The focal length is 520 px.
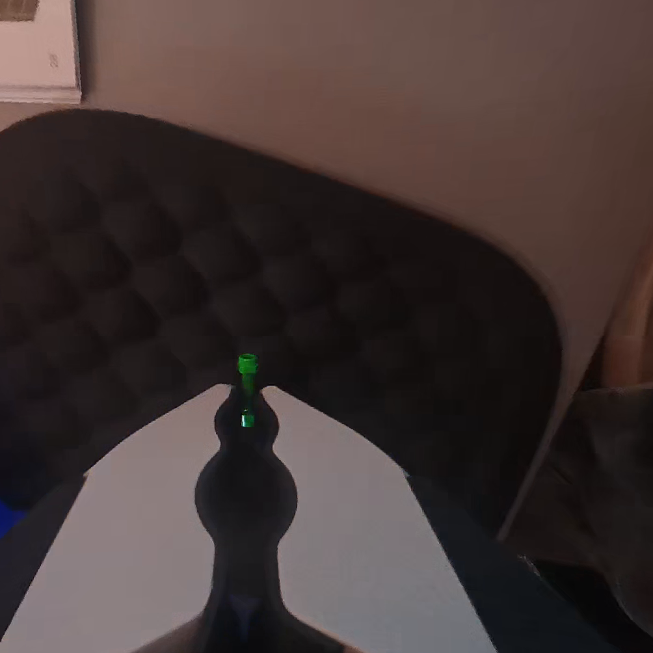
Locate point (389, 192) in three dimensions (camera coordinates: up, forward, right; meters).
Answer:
(0.036, 0.171, 0.016)

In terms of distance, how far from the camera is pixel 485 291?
0.156 meters

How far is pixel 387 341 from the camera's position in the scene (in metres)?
0.153

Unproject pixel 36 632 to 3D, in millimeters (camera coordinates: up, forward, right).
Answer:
(-40, 56, -38)

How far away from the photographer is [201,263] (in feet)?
0.470

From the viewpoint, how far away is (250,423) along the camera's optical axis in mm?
142

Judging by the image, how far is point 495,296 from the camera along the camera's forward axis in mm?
157

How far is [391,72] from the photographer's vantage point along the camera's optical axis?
0.170m

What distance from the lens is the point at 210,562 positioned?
70 mm

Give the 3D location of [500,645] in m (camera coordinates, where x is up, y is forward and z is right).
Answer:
(-0.041, 0.063, 0.022)

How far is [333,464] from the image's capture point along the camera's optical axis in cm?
9.6

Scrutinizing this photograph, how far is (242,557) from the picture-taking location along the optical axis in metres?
0.147
